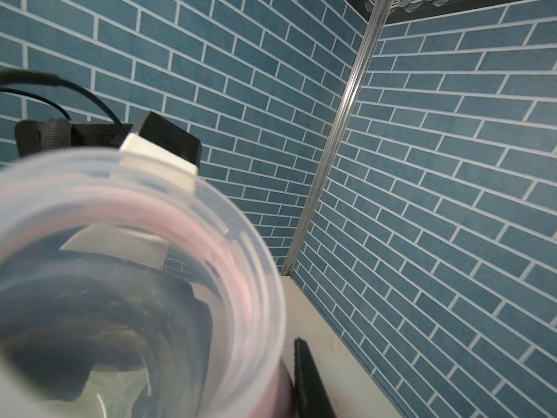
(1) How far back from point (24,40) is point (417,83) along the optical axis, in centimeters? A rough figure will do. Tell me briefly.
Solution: About 22 centimetres further away.
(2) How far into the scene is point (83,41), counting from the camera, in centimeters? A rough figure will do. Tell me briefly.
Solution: Looks like 44 centimetres.
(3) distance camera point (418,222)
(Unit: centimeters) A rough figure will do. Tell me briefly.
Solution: Point (418,222) sits about 59 centimetres away.
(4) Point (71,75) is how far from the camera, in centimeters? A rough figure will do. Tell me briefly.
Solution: Looks like 45 centimetres.
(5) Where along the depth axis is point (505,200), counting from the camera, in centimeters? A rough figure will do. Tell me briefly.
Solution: 47 centimetres.
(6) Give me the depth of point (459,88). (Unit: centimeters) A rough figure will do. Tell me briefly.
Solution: Around 55 centimetres.
